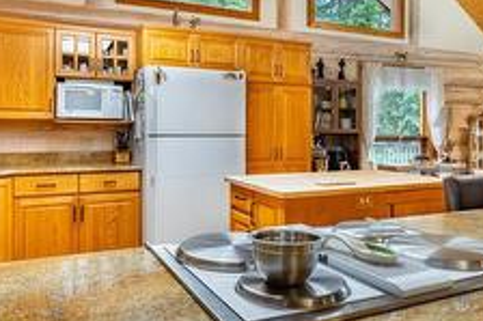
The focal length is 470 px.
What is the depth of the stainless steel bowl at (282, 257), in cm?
81.7
